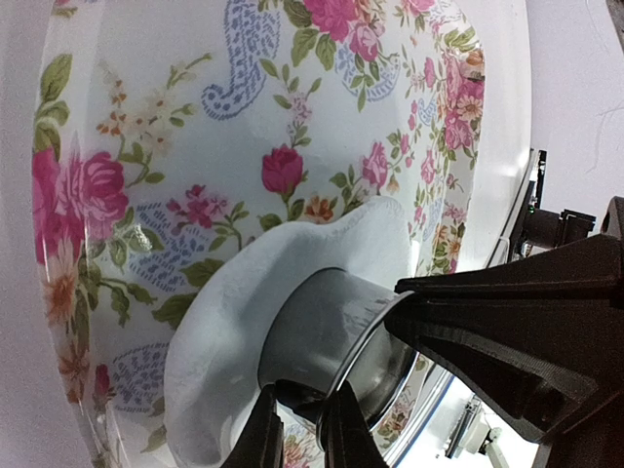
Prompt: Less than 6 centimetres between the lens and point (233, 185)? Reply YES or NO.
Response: NO

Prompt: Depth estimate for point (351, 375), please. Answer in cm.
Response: around 11.1 centimetres

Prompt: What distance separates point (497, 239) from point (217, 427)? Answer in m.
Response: around 0.432 metres

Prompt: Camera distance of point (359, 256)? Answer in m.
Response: around 0.129 metres

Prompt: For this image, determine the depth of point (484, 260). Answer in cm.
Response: around 35.8 centimetres

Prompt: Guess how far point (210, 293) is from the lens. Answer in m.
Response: around 0.080 metres

